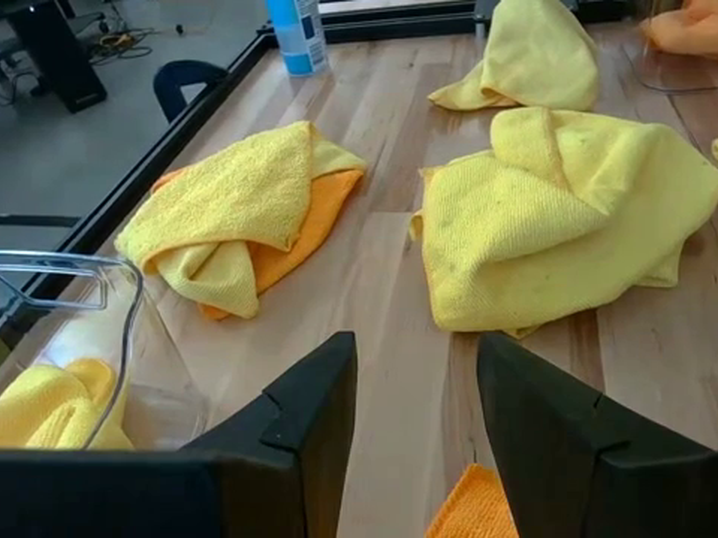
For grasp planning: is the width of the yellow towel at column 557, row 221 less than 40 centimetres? Yes
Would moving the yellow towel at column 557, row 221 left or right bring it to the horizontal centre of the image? Left
